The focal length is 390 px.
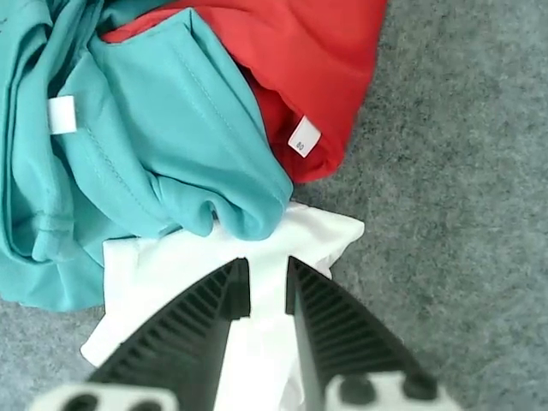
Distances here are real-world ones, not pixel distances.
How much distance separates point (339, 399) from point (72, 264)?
135 mm

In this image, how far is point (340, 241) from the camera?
195mm

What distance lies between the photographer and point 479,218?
0.215 meters

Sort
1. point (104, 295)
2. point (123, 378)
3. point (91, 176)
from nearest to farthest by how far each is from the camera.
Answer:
point (123, 378), point (91, 176), point (104, 295)

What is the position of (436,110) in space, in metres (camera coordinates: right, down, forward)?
(0.086, -0.047, 0.197)

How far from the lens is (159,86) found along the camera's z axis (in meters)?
0.138

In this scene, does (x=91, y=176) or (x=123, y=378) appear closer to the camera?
(x=123, y=378)

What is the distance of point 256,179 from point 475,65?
0.412 feet

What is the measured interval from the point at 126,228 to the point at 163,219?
0.60 inches

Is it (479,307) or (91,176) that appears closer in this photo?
(91,176)

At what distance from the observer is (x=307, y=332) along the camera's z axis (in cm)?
9.5

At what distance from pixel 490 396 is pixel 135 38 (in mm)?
285

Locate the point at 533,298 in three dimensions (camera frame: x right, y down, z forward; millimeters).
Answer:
(156, 56, 228)

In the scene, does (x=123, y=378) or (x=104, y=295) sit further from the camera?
(x=104, y=295)

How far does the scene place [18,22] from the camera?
5.08 inches

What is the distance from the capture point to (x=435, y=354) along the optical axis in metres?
0.240

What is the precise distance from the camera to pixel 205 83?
13.8cm

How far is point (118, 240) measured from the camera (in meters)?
0.172

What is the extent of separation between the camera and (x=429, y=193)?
0.210m

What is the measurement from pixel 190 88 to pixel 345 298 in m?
0.088

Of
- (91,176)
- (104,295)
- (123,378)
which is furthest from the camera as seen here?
(104,295)

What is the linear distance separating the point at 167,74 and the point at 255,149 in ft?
0.135

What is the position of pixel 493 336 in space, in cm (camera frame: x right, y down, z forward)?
(13.7, 8.0, 23.6)
